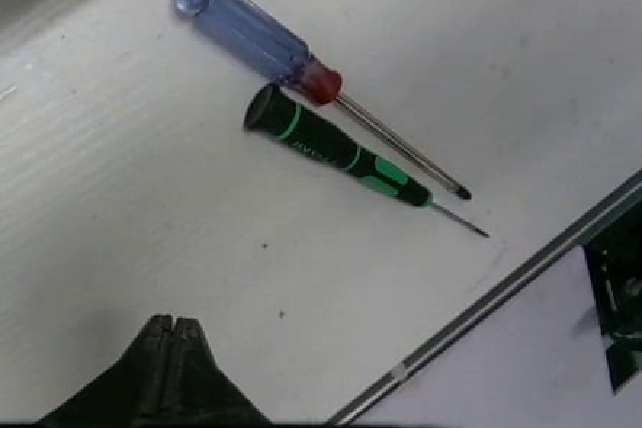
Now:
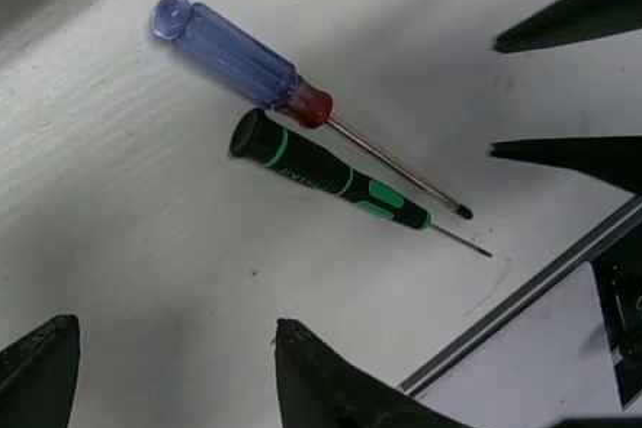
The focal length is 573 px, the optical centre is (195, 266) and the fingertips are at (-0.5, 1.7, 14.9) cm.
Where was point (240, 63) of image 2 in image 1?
[257, 39]
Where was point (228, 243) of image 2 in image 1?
[241, 214]
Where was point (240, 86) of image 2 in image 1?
[256, 61]
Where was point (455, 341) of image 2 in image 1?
[453, 321]
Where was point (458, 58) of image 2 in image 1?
[459, 45]
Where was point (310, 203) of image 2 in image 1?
[319, 177]
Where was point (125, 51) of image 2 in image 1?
[149, 25]
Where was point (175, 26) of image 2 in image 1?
[197, 2]
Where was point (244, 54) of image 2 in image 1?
[261, 31]
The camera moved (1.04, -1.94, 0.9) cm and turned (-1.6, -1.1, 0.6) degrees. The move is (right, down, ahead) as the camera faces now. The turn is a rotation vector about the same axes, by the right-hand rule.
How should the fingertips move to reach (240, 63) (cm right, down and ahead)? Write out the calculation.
Same point in image 1: (257, 39)
Lens distortion: small
Without the rotation = (257, 39) rotated by (1.6, 1.1, -0.6) degrees = (266, 19)
Parallax in y = 19 - 63 = -44 px
Pixels from centre = 19 - 266 = -247 px
Depth = (focal length * move down - pixels from centre * move ahead) / parallax = (573 * (-1.94) - (-247) * 0.9) / (-44) = (-1111.62 - (-222.3)) / (-44) = -889.32 / (-44) = 20.2 cm
Right of the camera = (x - centre x) * depth / focal length = (240 - 195) * 20.2 / 573 = 1.6 cm
Down from the camera = (y - centre y) * depth / focal length = (63 - 266) * 20.2 / 573 = -7.2 cm
From the fingertips = (right, down, depth) - fingertips = (1.6, -7.2, 20.2) - (-0.5, 1.7, 14.9) = (2.1, -8.9, 5.3) cm
Between the fingers? no
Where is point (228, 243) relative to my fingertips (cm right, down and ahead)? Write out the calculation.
Same point in image 1: (241, 214)
Lens distortion: small
Without the rotation = (241, 214) rotated by (1.6, 1.1, -0.6) degrees = (252, 197)
Parallax in y = 197 - 243 = -46 px
Pixels from centre = 197 - 266 = -69 px
Depth = (focal length * move down - pixels from centre * move ahead) / parallax = (573 * (-1.94) - (-69) * 0.9) / (-46) = (-1111.62 - (-62.1)) / (-46) = -1049.52 / (-46) = 22.8 cm
Right of the camera = (x - centre x) * depth / focal length = (228 - 195) * 22.8 / 573 = 1.3 cm
Down from the camera = (y - centre y) * depth / focal length = (243 - 266) * 22.8 / 573 = -0.9 cm
From the fingertips = (right, down, depth) - fingertips = (1.3, -0.9, 22.8) - (-0.5, 1.7, 14.9) = (1.8, -2.6, 7.9) cm
Between the fingers? no
